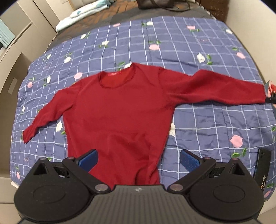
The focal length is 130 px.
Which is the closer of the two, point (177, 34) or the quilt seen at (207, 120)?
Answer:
quilt seen at (207, 120)
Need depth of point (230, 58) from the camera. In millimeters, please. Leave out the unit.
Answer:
409
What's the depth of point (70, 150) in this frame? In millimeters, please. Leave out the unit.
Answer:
409
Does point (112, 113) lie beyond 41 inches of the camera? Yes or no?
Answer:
no
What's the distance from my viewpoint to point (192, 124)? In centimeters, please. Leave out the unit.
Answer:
37.0
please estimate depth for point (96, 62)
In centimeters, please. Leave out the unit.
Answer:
54.2
